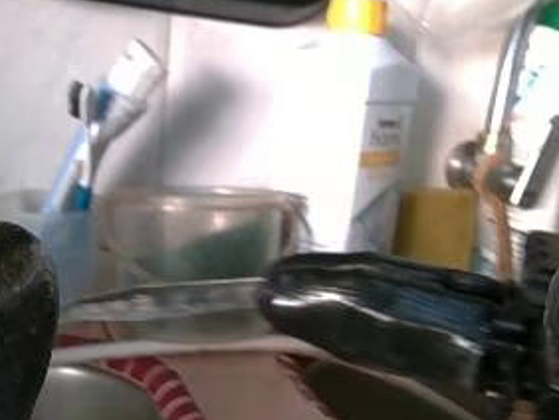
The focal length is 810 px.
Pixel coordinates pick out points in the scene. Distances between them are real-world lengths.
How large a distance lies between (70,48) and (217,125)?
119 mm

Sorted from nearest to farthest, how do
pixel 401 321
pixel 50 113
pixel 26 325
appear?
pixel 26 325, pixel 401 321, pixel 50 113

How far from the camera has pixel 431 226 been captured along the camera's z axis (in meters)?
0.634

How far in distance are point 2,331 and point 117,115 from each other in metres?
0.406

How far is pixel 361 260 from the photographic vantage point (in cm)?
26.0

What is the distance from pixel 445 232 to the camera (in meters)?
0.640

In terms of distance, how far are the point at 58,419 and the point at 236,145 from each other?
23.5cm

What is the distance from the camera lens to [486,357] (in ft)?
0.764

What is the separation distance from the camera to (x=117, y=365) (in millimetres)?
486

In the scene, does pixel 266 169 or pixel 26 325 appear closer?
pixel 26 325

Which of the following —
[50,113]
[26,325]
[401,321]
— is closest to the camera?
[26,325]

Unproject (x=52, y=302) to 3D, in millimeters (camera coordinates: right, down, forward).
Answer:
(-29, 12, 100)

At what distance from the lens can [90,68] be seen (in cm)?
54.3

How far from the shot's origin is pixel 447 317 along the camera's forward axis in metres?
0.240

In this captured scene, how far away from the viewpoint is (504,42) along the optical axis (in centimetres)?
63.5

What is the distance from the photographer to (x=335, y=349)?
0.261 metres

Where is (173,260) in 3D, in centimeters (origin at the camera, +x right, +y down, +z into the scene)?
(-6.4, 3.0, 47.7)

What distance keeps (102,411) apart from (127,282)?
8.0cm

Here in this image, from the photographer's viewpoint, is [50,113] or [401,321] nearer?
[401,321]

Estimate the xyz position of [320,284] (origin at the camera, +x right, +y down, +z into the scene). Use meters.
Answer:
(0.013, 0.024, 0.257)

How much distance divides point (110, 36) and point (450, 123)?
0.285 m

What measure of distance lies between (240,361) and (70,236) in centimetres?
13.3

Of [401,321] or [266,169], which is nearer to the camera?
[401,321]
